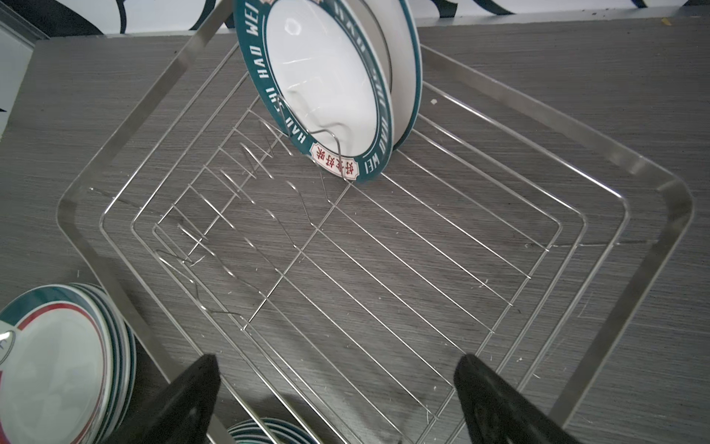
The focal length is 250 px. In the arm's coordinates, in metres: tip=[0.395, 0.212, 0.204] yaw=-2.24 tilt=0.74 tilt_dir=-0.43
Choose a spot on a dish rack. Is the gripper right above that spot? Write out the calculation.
Dish rack: at (338, 285)
Where the gripper would land: (374, 316)
Gap right in the picture ≈ -0.039 m
Gap up in the picture ≈ 0.032 m
Picture right, in the arm's axes = (cos(yaw), sin(yaw)) = (cos(-2.24), sin(-2.24)) = (-0.620, -0.784)
Picture up, in the arm's axes = (-sin(yaw), cos(yaw)) = (0.784, -0.620)
Move = gap right × picture right + gap up × picture up = -0.039 × (-0.620, -0.784) + 0.032 × (0.784, -0.620) = (0.049, 0.011) m
Goal = tip + move = (0.395, 0.212) + (0.049, 0.011) = (0.444, 0.223) m
Distance to move = √(0.049² + 0.011²) = 0.050 m
Lined up (within 0.02 m)? 0.050 ≥ 0.02, so no
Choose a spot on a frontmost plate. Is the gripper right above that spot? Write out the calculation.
Frontmost plate: at (299, 73)
Where the gripper would land: (374, 316)
Gap right in the picture ≈ -0.053 m
Gap up in the picture ≈ 0.213 m
Picture right, in the arm's axes = (cos(yaw), sin(yaw)) = (cos(-2.24), sin(-2.24)) = (-0.620, -0.784)
Picture up, in the arm's axes = (-sin(yaw), cos(yaw)) = (0.784, -0.620)
Move = gap right × picture right + gap up × picture up = -0.053 × (-0.620, -0.784) + 0.213 × (0.784, -0.620) = (0.200, -0.091) m
Goal = tip + move = (0.395, 0.212) + (0.200, -0.091) = (0.595, 0.121) m
Distance to move = √(0.200² + (-0.091)²) = 0.220 m
Lined up (within 0.02 m)? 0.220 ≥ 0.02, so no
